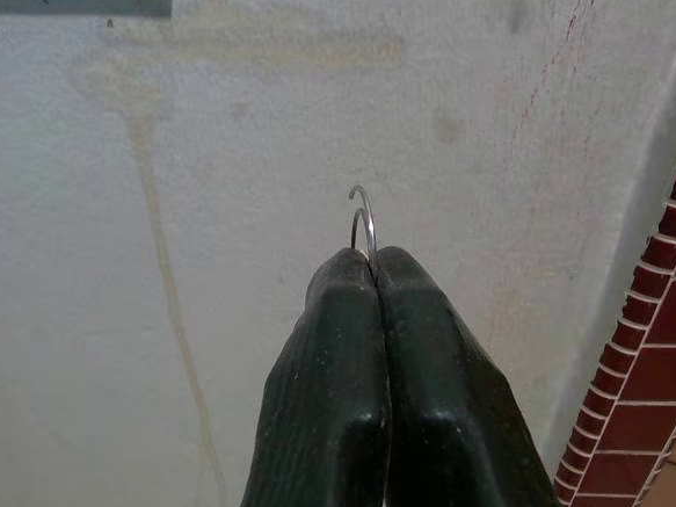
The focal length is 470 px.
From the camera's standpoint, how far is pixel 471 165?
27.3 centimetres

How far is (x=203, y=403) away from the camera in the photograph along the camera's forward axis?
0.39m

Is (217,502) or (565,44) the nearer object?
(565,44)

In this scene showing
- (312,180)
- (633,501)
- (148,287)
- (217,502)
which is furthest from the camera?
(217,502)

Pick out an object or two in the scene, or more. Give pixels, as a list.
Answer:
- thin metal key ring (363,215)

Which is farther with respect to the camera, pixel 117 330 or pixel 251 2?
pixel 117 330

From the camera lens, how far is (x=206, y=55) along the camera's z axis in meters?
0.25

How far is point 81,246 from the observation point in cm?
31.5

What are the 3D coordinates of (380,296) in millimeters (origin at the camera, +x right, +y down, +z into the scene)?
(7, 7, 78)

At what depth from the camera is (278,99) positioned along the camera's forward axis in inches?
10.18

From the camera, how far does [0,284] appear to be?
33.4cm

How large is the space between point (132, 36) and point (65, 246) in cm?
15.4

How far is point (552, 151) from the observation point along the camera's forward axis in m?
0.27

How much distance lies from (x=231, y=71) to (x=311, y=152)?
6.3 cm

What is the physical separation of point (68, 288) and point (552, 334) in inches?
13.79

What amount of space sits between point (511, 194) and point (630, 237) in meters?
0.08

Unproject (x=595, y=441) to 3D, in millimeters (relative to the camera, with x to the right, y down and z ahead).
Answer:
(192, 140, 352)

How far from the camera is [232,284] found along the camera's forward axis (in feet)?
1.07
